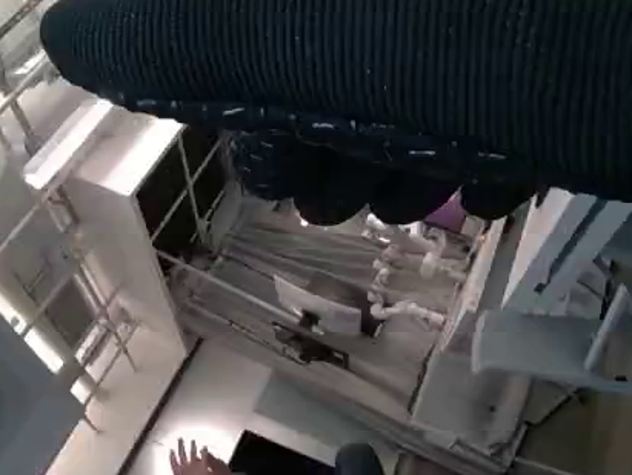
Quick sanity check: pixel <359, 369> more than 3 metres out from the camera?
Yes

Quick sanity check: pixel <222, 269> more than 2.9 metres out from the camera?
Yes

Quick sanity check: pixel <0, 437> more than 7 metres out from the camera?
No

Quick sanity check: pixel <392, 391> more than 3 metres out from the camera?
Yes

